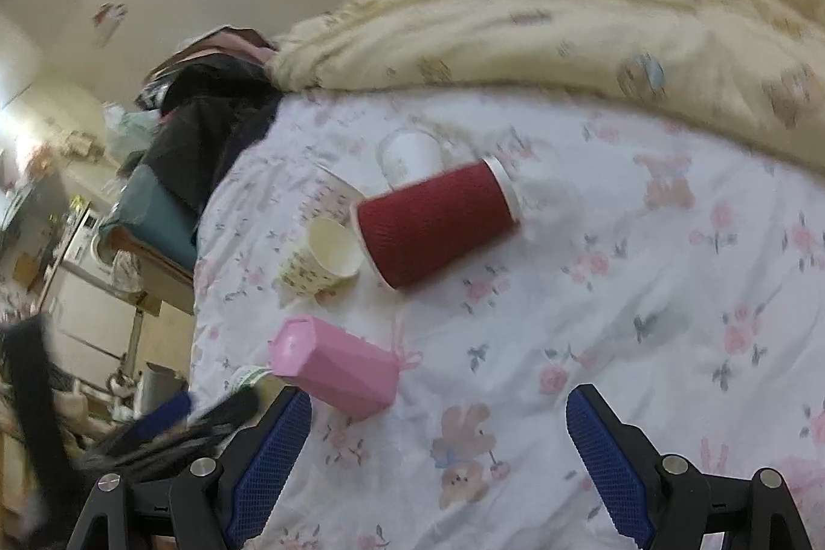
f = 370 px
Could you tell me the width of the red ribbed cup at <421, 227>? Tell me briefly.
Maybe 7.0cm.
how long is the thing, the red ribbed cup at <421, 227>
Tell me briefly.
12.7cm.
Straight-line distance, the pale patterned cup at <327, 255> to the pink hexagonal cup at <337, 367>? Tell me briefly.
About 13.7cm, straight-line.
